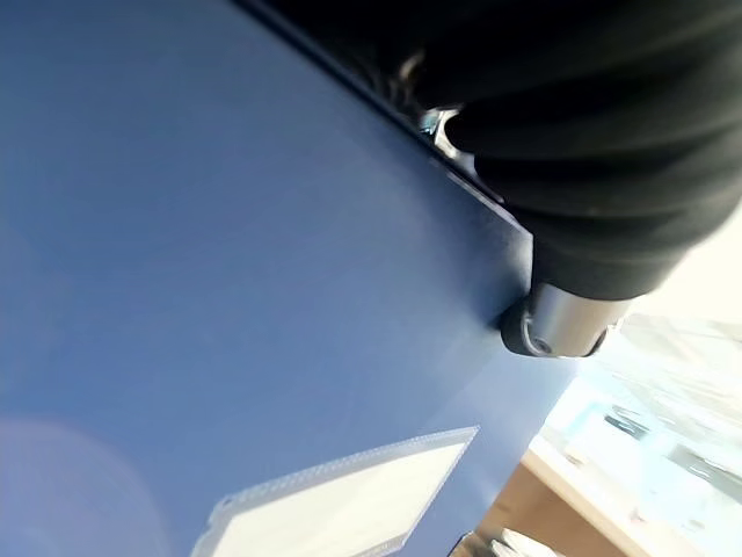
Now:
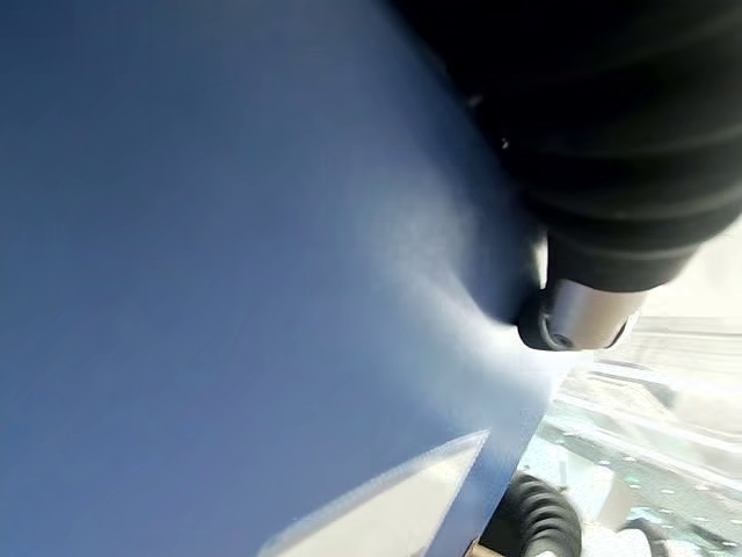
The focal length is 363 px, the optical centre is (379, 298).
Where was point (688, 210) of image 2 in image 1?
on the gripper
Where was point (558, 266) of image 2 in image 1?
on the gripper
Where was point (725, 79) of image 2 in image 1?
on the gripper
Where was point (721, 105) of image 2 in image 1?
on the gripper
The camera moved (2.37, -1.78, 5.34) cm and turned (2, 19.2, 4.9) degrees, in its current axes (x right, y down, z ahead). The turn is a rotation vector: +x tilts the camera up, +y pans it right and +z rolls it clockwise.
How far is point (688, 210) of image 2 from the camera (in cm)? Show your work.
Same point in image 1: it moves with the camera, so can't triangulate
Depth by eye ≈ 6.8 cm
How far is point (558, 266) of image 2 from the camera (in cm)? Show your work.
Same point in image 1: it moves with the camera, so can't triangulate
Depth by eye ≈ 9.8 cm
